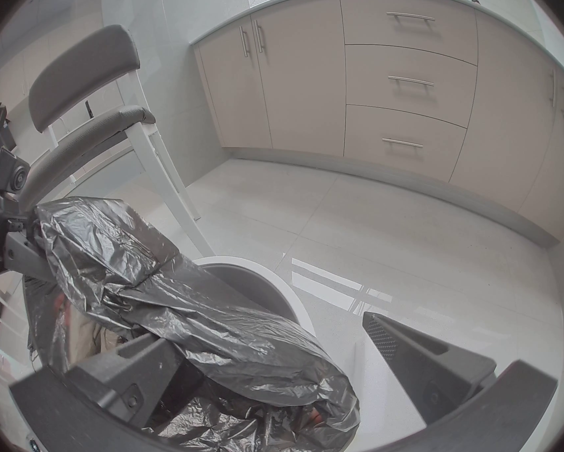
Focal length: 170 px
Which has the larger distance to the camera, the surface at (x=129, y=177) or the surface at (x=218, y=106)?
1: the surface at (x=129, y=177) 2: the surface at (x=218, y=106)
2

Which has the larger distance to the camera, the surface at (x=229, y=261) or the surface at (x=335, y=281)?
1: the surface at (x=229, y=261) 2: the surface at (x=335, y=281)
2

Under 40 centimetres from the camera, the surface at (x=408, y=210)?
1: Yes 2: No
2

how far apart the surface at (x=398, y=200) and the surface at (x=408, y=210)
1: 6.7 centimetres 2: 13.6 centimetres
1

Estimate the camera's range to the surface at (x=398, y=200).
1: 6.9 centimetres 2: 30.1 centimetres 3: 62.5 centimetres 4: 14.4 centimetres
3

Can you estimate how far the surface at (x=335, y=281) is from the surface at (x=129, y=177)?
1: 73.3 centimetres 2: 48.4 centimetres 3: 31.9 centimetres 4: 110.9 centimetres
2

